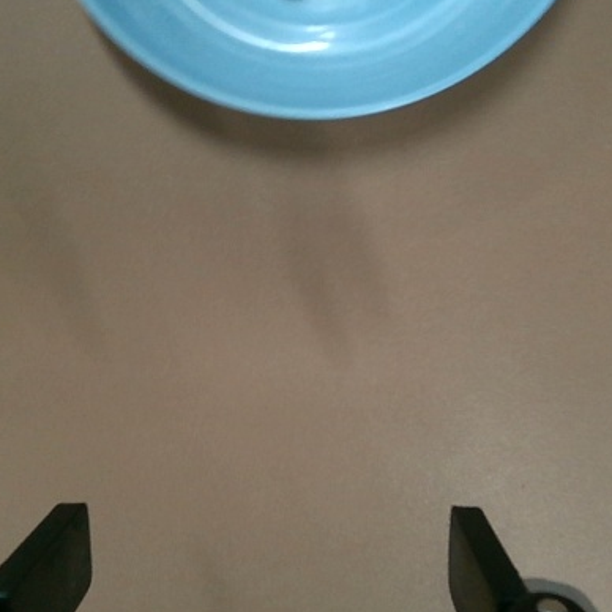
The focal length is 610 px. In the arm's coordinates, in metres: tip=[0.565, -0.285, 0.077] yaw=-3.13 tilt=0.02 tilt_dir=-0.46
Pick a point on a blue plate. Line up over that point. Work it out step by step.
Blue plate: at (193, 35)
Going straight down, the gripper lands at: (285, 449)
Error right in the image ≈ -0.029 m
Error up in the image ≈ 0.156 m
Image right, in the arm's axes = (cos(yaw), sin(yaw)) = (cos(-3.13), sin(-3.13)) = (-1.000, -0.012)
Image up, in the arm's axes = (-sin(yaw), cos(yaw)) = (0.012, -1.000)
Move = error right × image right + error up × image up = -0.029 × (-1.000, -0.012) + 0.156 × (0.012, -1.000) = (0.031, -0.156) m
Goal = tip + move = (0.565, -0.285) + (0.031, -0.156) = (0.596, -0.441) m
Distance to move = √(0.031² + (-0.156)²) = 0.159 m
Lined up before moving (within 0.02 m)? 0.159 ≥ 0.02, so no
